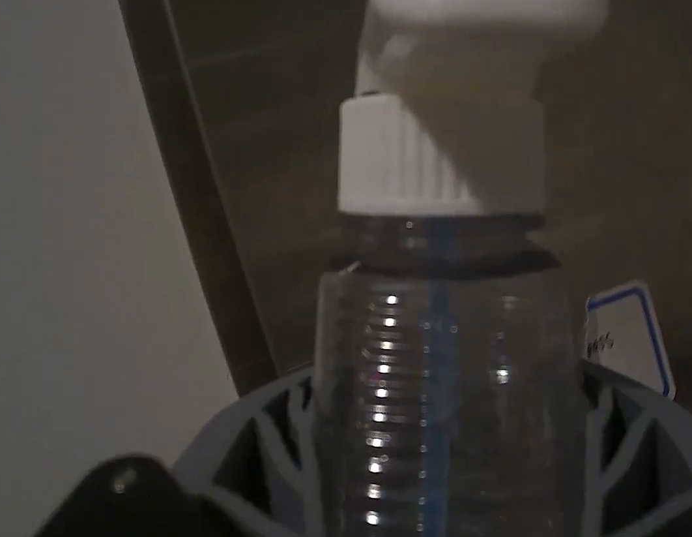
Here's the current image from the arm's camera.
[request] Does the point at (410, 162) lie farther from the camera than the point at (283, 295)?
[reply] No.
[request] Along the viewing direction, how far away is the point at (252, 56)?
[reply] 25.1 cm.
[request] What depth does the camera see the point at (155, 171) at?
[reply] 28.0 cm.
[request] From where this photo was taken, how far away is the point at (345, 33)?
[reply] 25.6 cm.
[request] What's the camera depth reading for the point at (306, 175)?
[reply] 25.3 cm.
[request] Need depth of the point at (200, 40) from the camera.
[reply] 24.8 cm.
[request] Measure how far the point at (200, 40) and the point at (283, 295) are from each other.
[reply] 10.5 cm.
[request] Find the real distance, not the image one, between the point at (410, 162) and the point at (306, 175).
[reply] 16.0 cm.
